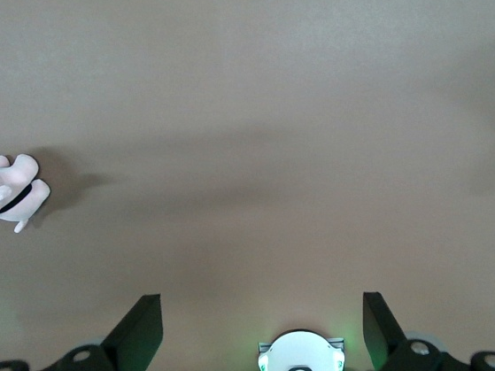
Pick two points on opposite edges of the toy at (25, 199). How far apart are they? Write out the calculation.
Physical size ≈ 13.4 cm
Endpoints: (25, 154), (25, 225)
Apparent size = 225 − 154 = 71 px
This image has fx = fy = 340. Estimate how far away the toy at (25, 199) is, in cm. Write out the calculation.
Depth = focal length × physical size / apparent size = 340 × 13.4 / 71 = 64.2 cm
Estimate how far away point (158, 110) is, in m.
0.60
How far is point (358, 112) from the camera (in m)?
0.60
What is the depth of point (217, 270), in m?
0.69
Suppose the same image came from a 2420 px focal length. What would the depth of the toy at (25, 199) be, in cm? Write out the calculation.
Depth = focal length × physical size / apparent size = 2420 × 13.4 / 71 = 456.7 cm
